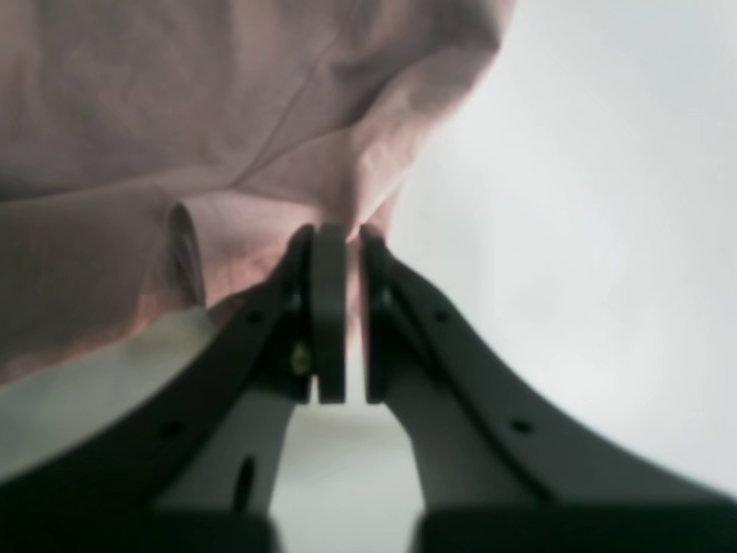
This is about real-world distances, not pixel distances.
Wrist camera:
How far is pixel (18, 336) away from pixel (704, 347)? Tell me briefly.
The Euclidean distance from pixel (18, 336) to pixel (704, 347) measures 10.7 inches.
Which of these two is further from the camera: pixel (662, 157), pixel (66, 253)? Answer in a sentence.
Seen from the camera, of pixel (662, 157) and pixel (66, 253) the further one is pixel (662, 157).
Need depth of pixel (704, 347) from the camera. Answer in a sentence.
From where the picture was taken, pixel (704, 347) is about 7.8 inches away.
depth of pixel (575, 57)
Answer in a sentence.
From where the picture was taken, pixel (575, 57) is about 7.7 inches away.
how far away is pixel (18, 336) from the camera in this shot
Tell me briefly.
The camera is separated from pixel (18, 336) by 5.0 inches.
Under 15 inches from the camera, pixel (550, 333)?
Yes.
